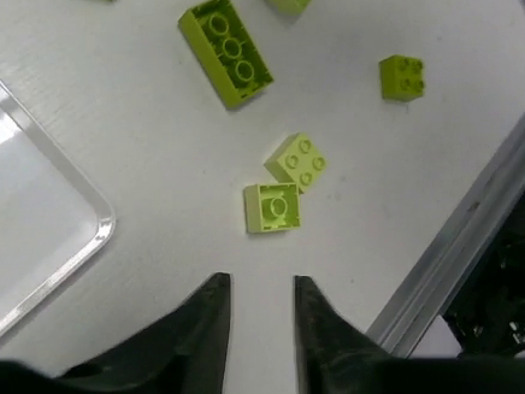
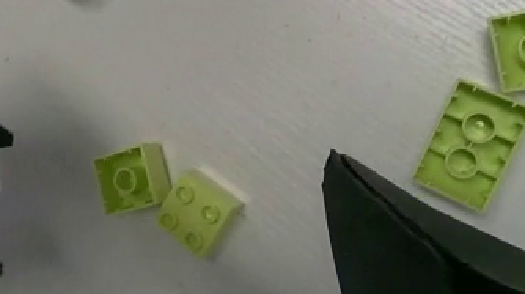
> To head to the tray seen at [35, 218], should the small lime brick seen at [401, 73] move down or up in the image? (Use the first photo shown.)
down
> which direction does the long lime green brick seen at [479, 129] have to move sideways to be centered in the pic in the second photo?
left
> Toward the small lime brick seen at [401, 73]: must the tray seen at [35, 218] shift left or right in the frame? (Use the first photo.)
right
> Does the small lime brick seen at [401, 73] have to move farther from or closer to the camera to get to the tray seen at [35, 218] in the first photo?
closer
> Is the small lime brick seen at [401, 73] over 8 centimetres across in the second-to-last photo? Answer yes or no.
No
